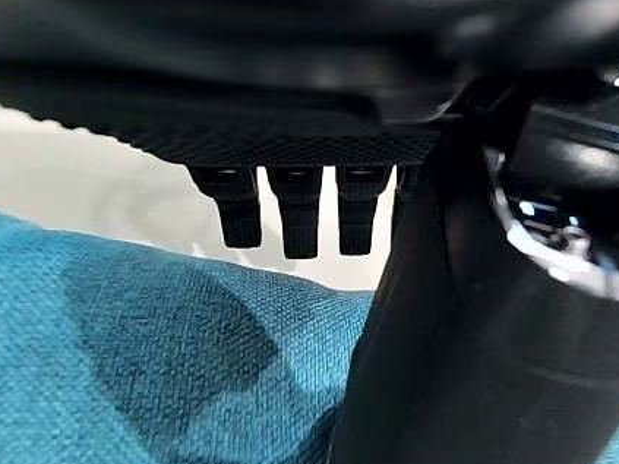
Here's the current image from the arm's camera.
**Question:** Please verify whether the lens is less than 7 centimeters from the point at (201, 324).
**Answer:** no

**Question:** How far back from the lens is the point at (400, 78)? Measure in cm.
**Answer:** 5.5 centimeters

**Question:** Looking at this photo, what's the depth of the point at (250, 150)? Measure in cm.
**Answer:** 8.0 centimeters

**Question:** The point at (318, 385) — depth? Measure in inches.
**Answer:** 4.9 inches

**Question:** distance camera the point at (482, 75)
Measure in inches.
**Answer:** 2.2 inches

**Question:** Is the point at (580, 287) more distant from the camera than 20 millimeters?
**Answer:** yes

